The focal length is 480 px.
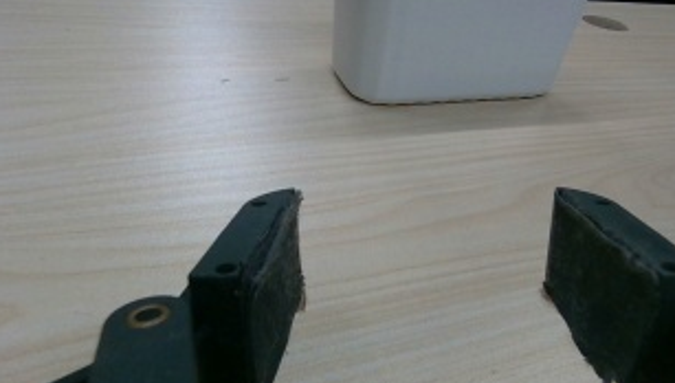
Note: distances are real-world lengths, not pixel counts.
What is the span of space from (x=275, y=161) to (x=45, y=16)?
236mm

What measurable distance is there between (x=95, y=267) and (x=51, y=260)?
0.57 inches

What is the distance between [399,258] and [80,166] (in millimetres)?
138

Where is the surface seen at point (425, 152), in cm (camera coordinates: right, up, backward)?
(4.5, 2.0, -23.9)

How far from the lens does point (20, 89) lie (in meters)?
0.260

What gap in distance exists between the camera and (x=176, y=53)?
0.313 metres

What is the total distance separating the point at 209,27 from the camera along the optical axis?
0.355 m

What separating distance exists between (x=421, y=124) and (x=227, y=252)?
202 mm

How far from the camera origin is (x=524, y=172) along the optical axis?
232 mm

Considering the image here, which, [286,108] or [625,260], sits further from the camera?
[286,108]

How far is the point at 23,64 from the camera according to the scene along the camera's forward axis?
281 millimetres

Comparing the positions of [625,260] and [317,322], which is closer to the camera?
[625,260]

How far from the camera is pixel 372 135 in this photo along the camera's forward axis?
250 millimetres

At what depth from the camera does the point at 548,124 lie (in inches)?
10.87

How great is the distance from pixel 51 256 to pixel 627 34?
51.6 cm

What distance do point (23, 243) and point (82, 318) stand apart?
4.3 centimetres

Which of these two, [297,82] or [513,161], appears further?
[297,82]

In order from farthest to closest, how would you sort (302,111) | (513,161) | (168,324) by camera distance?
1. (302,111)
2. (513,161)
3. (168,324)

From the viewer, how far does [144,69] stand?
0.289m

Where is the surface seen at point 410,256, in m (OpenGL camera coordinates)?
(0.028, -0.025, -0.180)

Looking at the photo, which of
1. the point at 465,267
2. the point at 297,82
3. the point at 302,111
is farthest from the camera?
the point at 297,82

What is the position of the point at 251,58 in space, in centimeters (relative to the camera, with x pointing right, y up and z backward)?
(-5.5, 8.7, -31.7)

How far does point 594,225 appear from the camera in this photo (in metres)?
0.083
